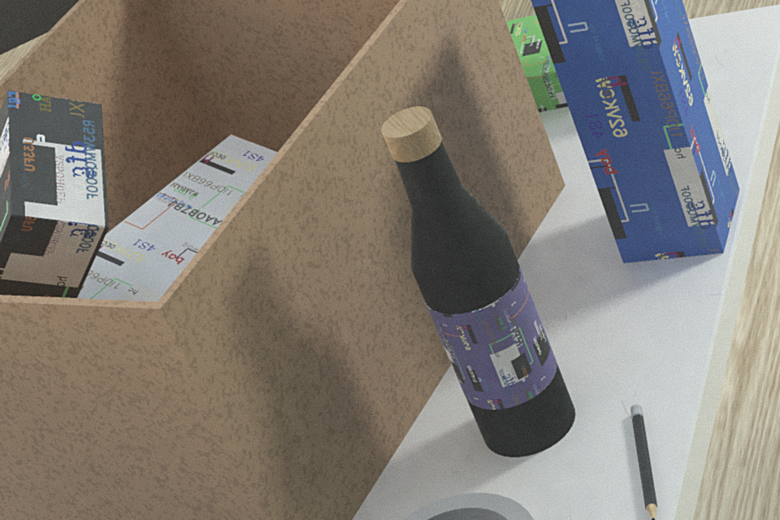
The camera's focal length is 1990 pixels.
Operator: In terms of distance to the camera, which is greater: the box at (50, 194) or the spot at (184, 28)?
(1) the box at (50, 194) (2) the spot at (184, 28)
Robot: (2) the spot at (184, 28)
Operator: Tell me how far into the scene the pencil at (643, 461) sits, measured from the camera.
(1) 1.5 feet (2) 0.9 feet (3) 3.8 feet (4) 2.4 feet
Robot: (3) 3.8 feet
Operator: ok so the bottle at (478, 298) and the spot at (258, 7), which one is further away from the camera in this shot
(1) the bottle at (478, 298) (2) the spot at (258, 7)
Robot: (2) the spot at (258, 7)
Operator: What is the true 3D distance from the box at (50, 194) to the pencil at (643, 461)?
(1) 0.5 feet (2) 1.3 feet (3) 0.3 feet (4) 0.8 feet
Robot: (2) 1.3 feet
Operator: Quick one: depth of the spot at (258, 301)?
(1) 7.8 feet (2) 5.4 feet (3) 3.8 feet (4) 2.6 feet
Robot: (3) 3.8 feet
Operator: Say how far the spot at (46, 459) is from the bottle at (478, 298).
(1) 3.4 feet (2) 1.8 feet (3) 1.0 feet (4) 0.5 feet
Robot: (3) 1.0 feet
